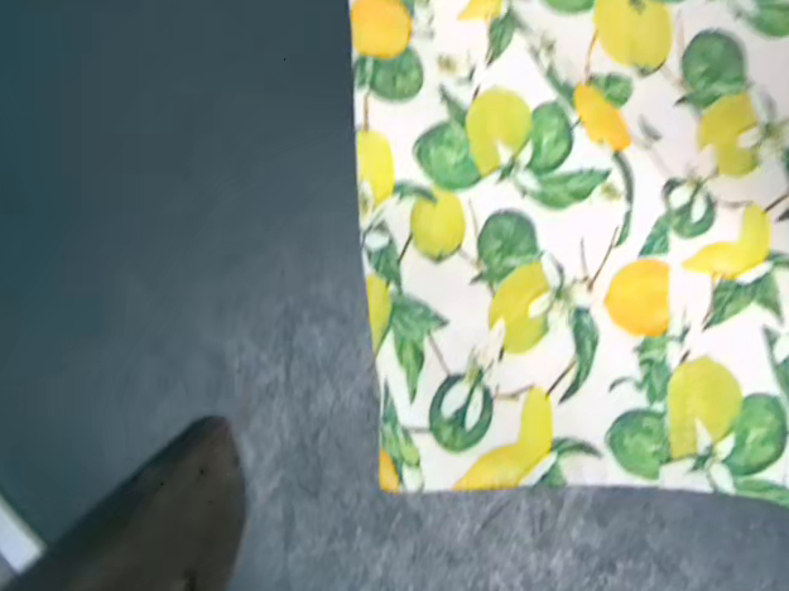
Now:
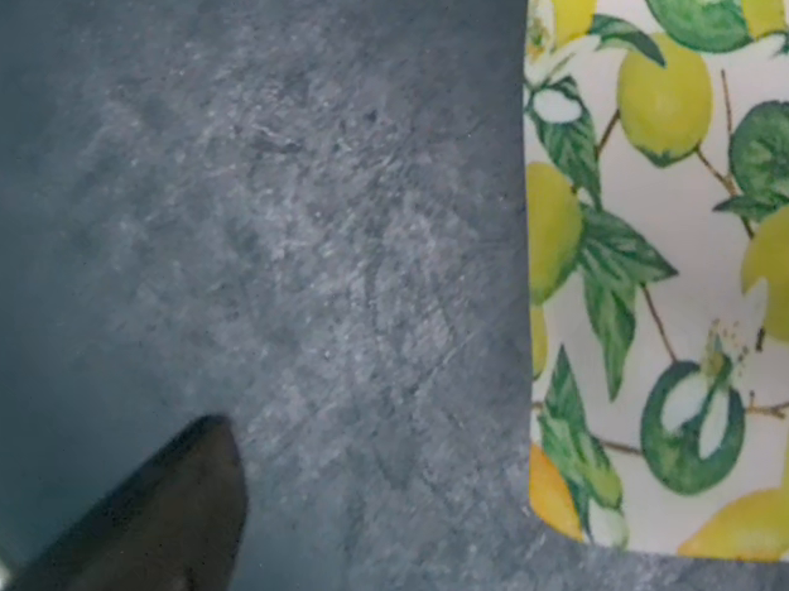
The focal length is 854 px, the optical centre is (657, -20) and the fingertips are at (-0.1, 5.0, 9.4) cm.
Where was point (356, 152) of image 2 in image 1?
[273, 294]
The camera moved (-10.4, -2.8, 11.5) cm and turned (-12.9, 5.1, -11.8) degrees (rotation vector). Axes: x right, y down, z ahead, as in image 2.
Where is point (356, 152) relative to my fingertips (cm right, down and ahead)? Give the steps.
Same point in image 1: (273, 294)
Lens distortion: small
Corrected for the turn = (273, 294) rotated by (12.9, -5.1, 11.8) degrees = (160, 9)
Shift in x = 160 - 356 = -196 px
Pixels from centre = 160 - 657 = -497 px
Depth = (focal length · move right - pixels from centre · move ahead) / shift = (854 · (-10.4) - (-497) · 11.5) / (-196) = (-8881.6 - (-5715.5)) / (-196) = -3166.1 / (-196) = 16.2 cm
Right of the camera ≈ -5.7 cm
Down from the camera ≈ 3.0 cm
Offset = (right, down, depth) - fingertips = (-5.7, 3.0, 16.2) - (-0.1, 5.0, 9.4) = (-5.6, -2.0, 6.8) cm
If I closed now, would that point be between the fingertips? no
